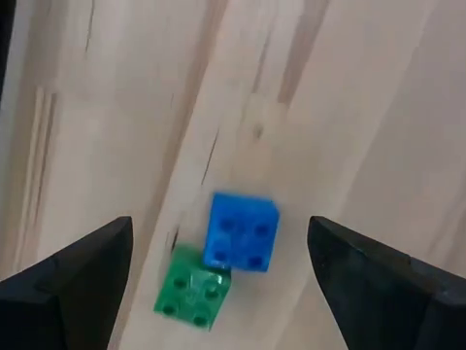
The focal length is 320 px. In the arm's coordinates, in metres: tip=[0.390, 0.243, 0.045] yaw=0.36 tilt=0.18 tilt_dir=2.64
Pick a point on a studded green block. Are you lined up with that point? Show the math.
Studded green block: at (196, 285)
Going straight down, the gripper lands at: (227, 202)
Gap right in the image ≈ -0.014 m
Gap up in the image ≈ -0.041 m
Image right, in the arm's axes = (cos(yaw), sin(yaw)) = (cos(0.36), sin(0.36)) = (0.936, 0.352)
Image up, in the arm's axes = (-sin(yaw), cos(yaw)) = (-0.352, 0.936)
Move = gap right × image right + gap up × image up = -0.014 × (0.936, 0.352) + (-0.041) × (-0.352, 0.936) = (0.001, -0.043) m
Goal = tip + move = (0.390, 0.243) + (0.001, -0.043) = (0.391, 0.200) m
Distance to move = √(0.001² + (-0.043)²) = 0.043 m
Lined up (within 0.02 m)? 0.043 ≥ 0.02, so no
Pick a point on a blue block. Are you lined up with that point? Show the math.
Blue block: at (244, 220)
Going straight down, the gripper lands at: (227, 202)
Gap right in the image ≈ 0.008 m
Gap up in the image ≈ -0.006 m
Image right, in the arm's axes = (cos(yaw), sin(yaw)) = (cos(0.36), sin(0.36)) = (0.936, 0.352)
Image up, in the arm's axes = (-sin(yaw), cos(yaw)) = (-0.352, 0.936)
Move = gap right × image right + gap up × image up = 0.008 × (0.936, 0.352) + (-0.006) × (-0.352, 0.936) = (0.010, -0.003) m
Goal = tip + move = (0.390, 0.243) + (0.010, -0.003) = (0.400, 0.240) m
Distance to move = √(0.010² + (-0.003)²) = 0.010 m
Lined up (within 0.02 m)? 0.010 < 0.02, so yes
